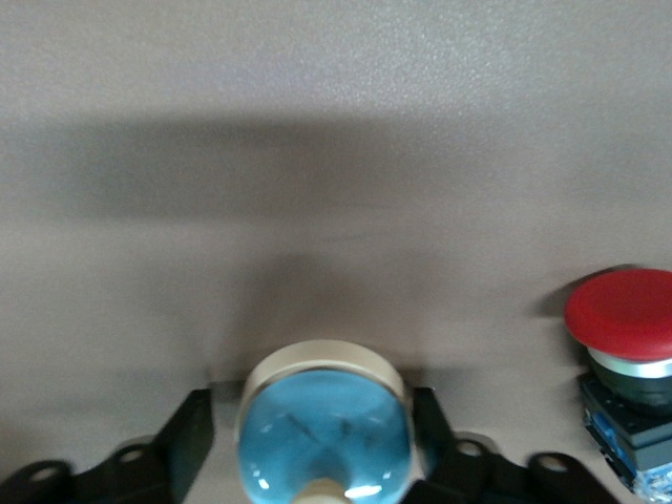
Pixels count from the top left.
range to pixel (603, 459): 161 mm
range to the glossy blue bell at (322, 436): 119 mm
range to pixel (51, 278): 133 mm
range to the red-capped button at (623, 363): 117 mm
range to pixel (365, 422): 122 mm
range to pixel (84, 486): 103 mm
